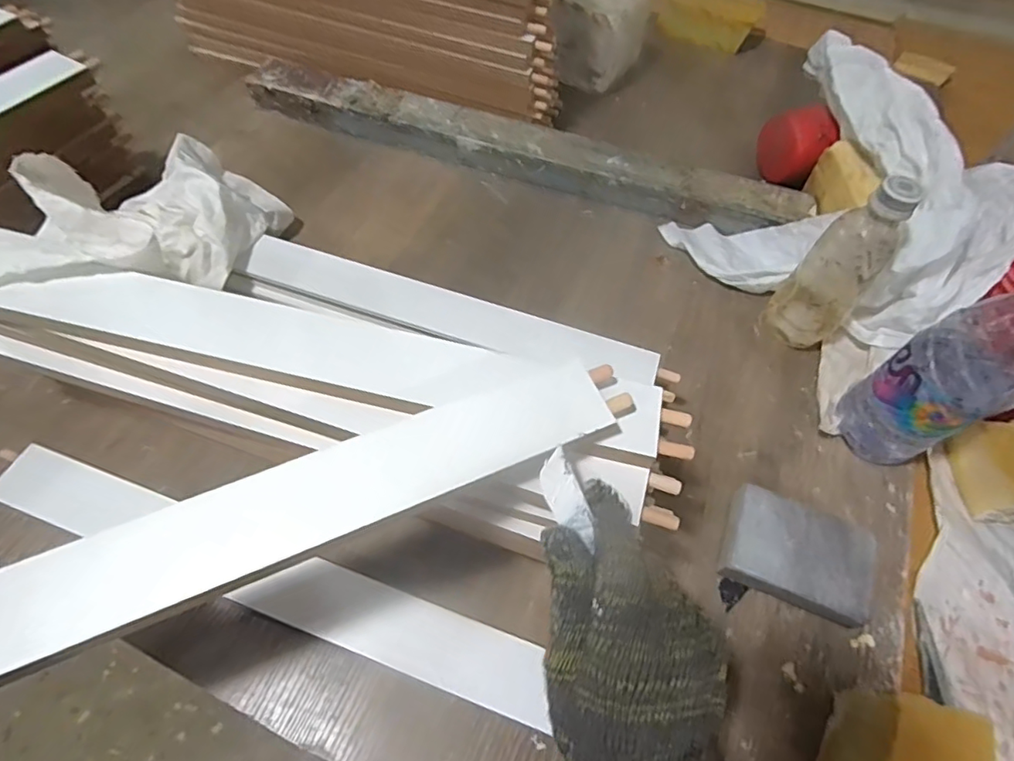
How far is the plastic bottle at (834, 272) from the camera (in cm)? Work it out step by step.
Edge pixels: (912, 179), (784, 340)
Physical size ≈ 17.6 cm
Size in pixels = √((912 - 784)² + (340 - 179)²) = 206 px
Focal length ≈ 560 px
Depth = focal length · physical size / size in pixels = 560 · 17.6 / 206 = 47.8 cm
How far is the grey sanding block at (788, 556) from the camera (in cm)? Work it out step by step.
Edge pixels: (726, 526), (873, 585)
Physical size ≈ 11.8 cm
Size in pixels = √((873 - 726)² + (585 - 526)²) = 158 px
Depth = focal length · physical size / size in pixels = 560 · 11.8 / 158 = 41.8 cm
